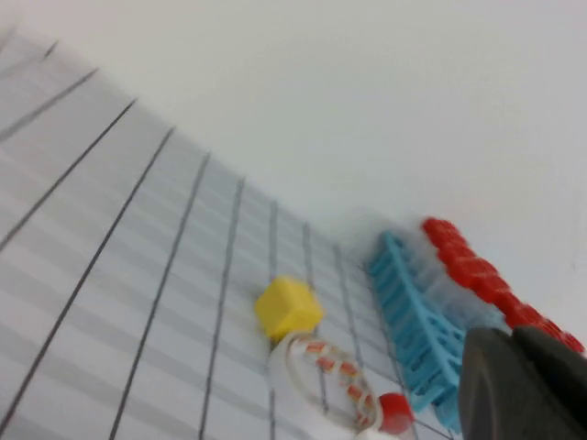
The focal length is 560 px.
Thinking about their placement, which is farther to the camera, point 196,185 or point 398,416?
point 196,185

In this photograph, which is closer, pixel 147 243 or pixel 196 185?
pixel 147 243

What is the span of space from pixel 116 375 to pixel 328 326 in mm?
251

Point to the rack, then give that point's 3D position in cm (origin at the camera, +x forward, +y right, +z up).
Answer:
(410,310), at (58.2, 12.0, -8.8)

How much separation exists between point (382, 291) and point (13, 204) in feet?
1.356

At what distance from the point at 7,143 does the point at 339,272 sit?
386 millimetres

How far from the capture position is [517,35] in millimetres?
577

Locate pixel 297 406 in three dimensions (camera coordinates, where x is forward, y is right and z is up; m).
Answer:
(0.393, 0.002, -0.127)

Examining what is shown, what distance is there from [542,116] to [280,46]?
0.972ft

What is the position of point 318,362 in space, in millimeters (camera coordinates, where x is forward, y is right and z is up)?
(451, 19, -111)

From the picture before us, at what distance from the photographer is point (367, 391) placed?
0.456m

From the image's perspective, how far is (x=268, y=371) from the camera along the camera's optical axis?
0.419 metres

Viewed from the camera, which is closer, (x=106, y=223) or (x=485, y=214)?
(x=106, y=223)

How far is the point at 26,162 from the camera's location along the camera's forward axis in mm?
423

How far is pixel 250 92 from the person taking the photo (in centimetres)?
60.3

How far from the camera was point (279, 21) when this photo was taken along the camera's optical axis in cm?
57.2

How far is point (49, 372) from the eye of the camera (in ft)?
0.991

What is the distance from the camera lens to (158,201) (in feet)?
1.695
